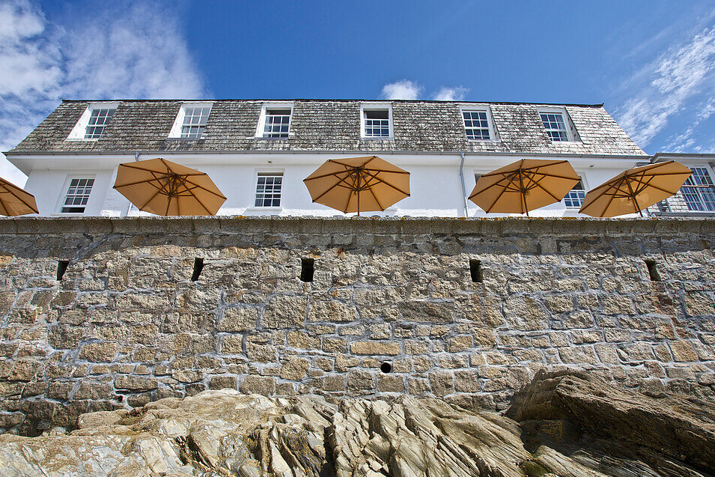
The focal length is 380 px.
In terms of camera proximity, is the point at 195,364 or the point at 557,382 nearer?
the point at 557,382

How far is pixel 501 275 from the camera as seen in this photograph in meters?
5.20

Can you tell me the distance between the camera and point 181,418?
3518mm

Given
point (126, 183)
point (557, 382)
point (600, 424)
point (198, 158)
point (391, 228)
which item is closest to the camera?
point (600, 424)

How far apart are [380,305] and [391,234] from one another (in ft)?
3.50

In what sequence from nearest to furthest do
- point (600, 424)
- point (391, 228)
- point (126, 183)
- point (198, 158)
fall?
point (600, 424), point (391, 228), point (126, 183), point (198, 158)

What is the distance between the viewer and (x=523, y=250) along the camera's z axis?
5.39m

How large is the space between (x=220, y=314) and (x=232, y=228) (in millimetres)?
1279

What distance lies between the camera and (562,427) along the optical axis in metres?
3.22

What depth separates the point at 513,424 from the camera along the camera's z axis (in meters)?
3.59

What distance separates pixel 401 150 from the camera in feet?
42.0

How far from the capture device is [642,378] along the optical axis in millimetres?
4501

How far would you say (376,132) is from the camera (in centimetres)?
1390

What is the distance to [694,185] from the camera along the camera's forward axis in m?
13.8

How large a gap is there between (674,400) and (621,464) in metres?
1.38

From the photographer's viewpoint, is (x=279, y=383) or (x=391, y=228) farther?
(x=391, y=228)

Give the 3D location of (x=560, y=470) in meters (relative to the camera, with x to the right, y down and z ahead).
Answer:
(1.44, 1.64, 2.55)

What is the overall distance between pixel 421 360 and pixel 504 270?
1768 millimetres

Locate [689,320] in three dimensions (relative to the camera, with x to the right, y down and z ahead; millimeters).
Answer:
(4479, 1103, 4873)

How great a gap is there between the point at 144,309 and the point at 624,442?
214 inches

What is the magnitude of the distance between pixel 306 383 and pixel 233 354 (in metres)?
1.00

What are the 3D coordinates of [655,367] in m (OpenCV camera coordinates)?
(3.77, 1.63, 4.55)

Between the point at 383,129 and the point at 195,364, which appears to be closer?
the point at 195,364
